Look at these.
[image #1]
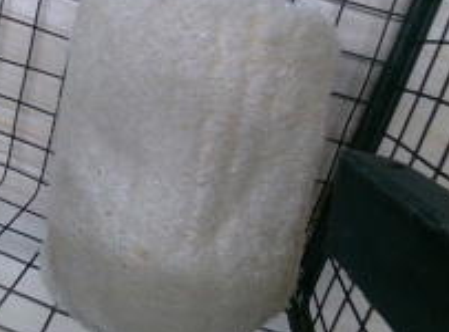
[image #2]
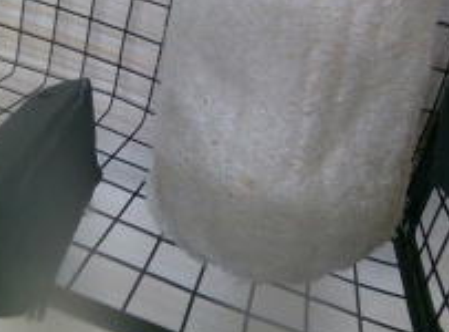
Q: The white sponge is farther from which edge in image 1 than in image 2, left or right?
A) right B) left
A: A
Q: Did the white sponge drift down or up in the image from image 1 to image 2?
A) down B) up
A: B
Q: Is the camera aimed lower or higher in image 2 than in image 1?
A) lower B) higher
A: A
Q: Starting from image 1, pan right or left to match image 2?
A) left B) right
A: A
